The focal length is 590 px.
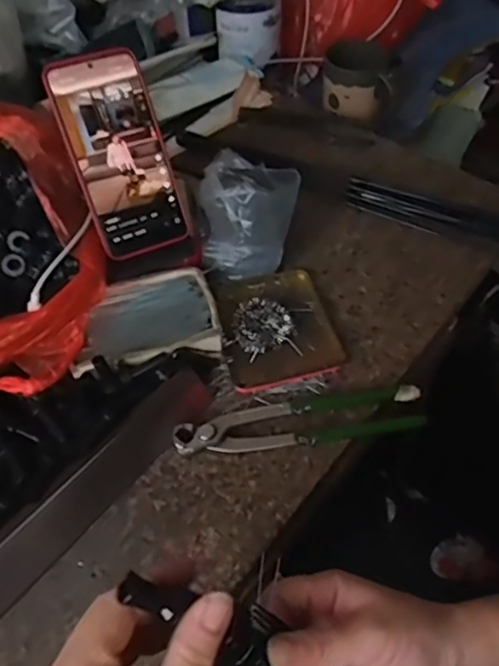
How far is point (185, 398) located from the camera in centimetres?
49.3

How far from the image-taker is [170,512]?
0.446m

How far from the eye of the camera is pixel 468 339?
1.347 m

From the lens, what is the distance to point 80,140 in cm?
48.8

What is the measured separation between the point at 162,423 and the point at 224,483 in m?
0.070

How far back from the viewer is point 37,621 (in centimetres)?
41.0

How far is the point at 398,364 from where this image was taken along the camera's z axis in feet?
1.703

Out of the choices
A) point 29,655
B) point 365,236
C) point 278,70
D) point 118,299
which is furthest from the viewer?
point 278,70

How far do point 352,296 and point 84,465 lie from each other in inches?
11.15

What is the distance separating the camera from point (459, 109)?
1.027 m

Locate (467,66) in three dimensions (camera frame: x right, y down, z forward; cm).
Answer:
(41.4, -50.7, 109.8)

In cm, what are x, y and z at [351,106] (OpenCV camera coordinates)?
(13.4, -29.8, 76.7)

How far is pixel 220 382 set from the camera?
513 mm

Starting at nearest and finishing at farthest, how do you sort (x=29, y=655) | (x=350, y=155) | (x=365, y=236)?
(x=29, y=655) → (x=365, y=236) → (x=350, y=155)

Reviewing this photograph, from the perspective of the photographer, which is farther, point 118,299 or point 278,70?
point 278,70

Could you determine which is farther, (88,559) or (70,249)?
(70,249)

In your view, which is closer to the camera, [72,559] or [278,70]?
[72,559]

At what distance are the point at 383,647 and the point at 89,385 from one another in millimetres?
294

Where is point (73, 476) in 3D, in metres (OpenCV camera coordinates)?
(-0.129, 0.105, 0.448)

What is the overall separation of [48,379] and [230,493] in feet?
0.536

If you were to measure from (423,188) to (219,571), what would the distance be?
47.3 centimetres

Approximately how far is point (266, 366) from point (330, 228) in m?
0.184

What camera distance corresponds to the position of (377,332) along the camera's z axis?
21.25 inches
